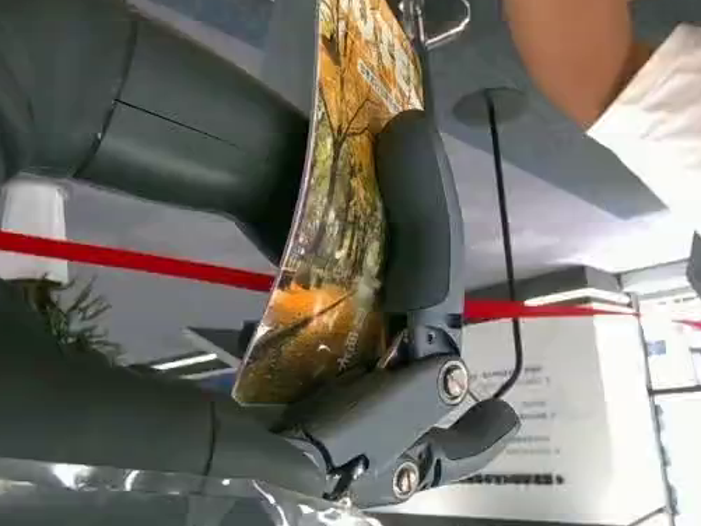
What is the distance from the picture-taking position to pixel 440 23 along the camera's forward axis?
1.79 metres

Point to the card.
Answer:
(337, 183)

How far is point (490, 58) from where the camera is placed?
6.558ft

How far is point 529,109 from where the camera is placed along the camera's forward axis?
2366 mm

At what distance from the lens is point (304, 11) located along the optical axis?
1.30m
